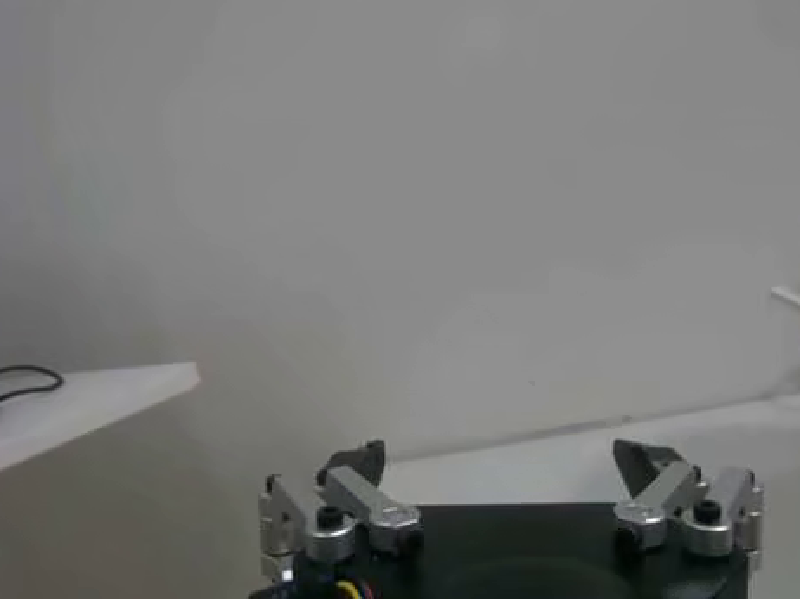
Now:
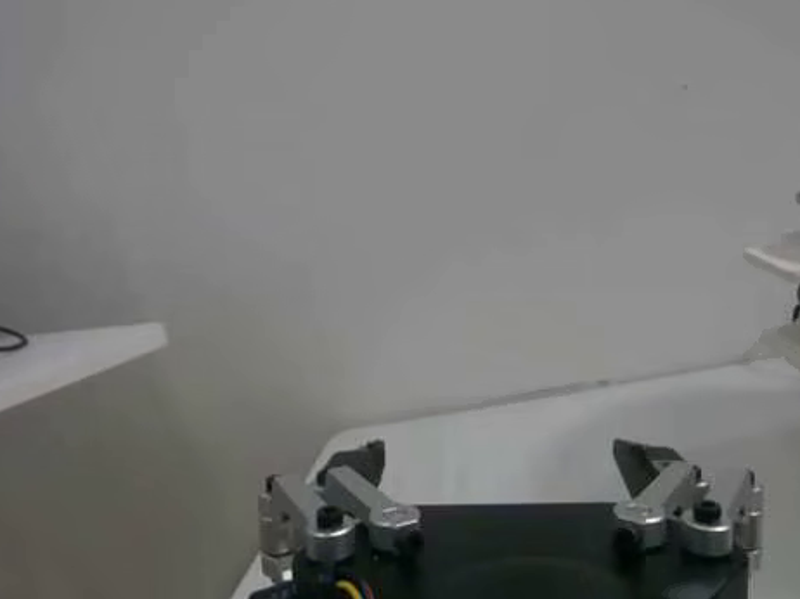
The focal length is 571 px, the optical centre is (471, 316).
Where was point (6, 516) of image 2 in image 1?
[30, 553]
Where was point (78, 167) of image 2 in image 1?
[113, 210]
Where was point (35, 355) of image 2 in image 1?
[72, 396]
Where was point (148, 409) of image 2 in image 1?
[173, 446]
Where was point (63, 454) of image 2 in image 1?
[88, 491]
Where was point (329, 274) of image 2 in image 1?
[353, 312]
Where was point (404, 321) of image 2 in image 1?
[426, 358]
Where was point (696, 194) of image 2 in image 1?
[716, 231]
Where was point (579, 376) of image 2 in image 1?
[601, 412]
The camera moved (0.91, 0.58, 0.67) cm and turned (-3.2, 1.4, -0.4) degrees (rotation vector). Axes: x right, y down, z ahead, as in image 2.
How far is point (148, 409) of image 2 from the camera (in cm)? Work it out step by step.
Match in image 1: (173, 446)
Lens distortion: small
Without the rotation = (173, 446) rotated by (3.2, -1.4, 0.4) degrees = (158, 412)
Parallax in x = 158 - 148 = 10 px
Pixels from centre = 158 - 471 = -313 px
Depth = (focal length × move right - pixels from centre × move ahead) / parallax = (571 × 0.91 - (-313) × 0.67) / 10 = (519.61 - (-209.71)) / 10 = 729.32 / 10 = 72.9 cm
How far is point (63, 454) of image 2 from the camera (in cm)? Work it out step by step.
Match in image 1: (88, 491)
Lens distortion: small
Without the rotation = (88, 491) rotated by (3.2, -1.4, 0.4) degrees = (72, 457)
Parallax in x = 72 - 63 = 9 px, too small to triangulate
Estimated depth ≈ 77.0 cm
